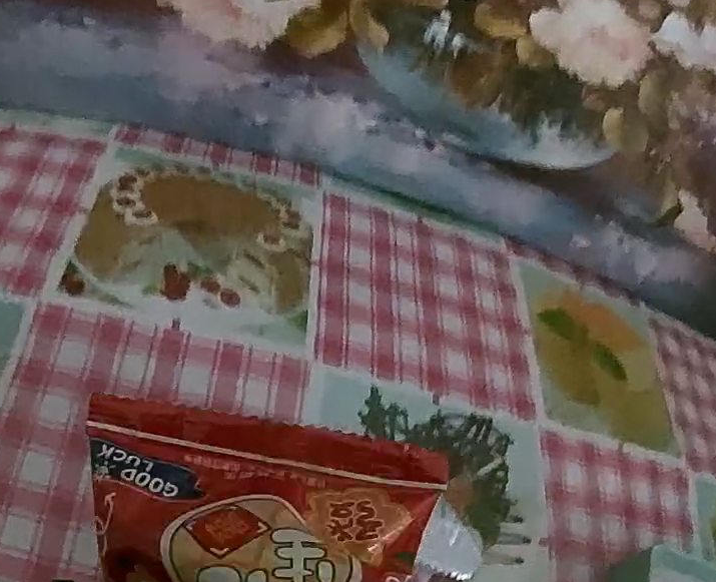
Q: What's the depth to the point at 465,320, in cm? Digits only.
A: 32.5
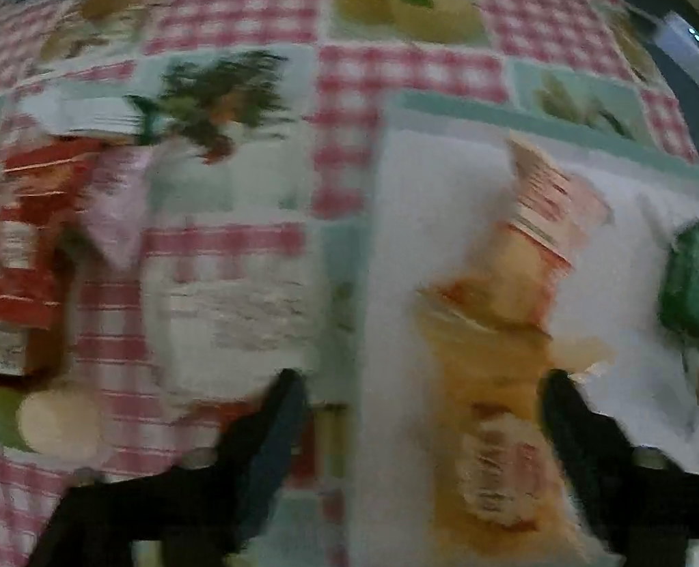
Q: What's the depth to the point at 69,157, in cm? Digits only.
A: 14.7
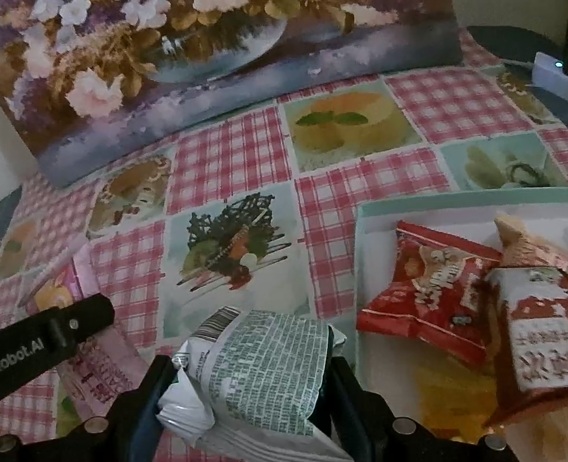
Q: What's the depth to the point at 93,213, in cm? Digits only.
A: 33.9
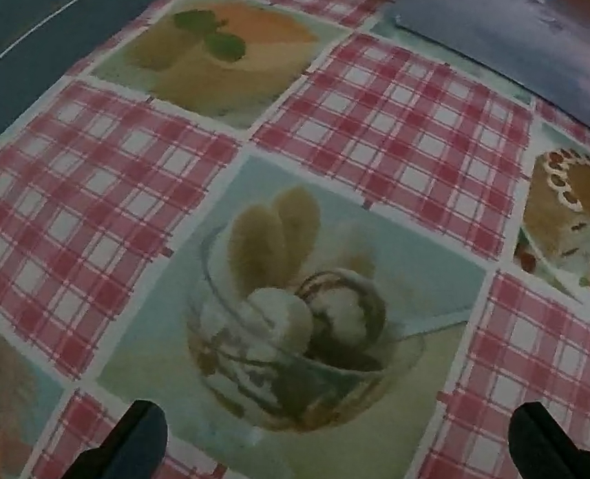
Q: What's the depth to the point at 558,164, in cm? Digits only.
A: 19.9
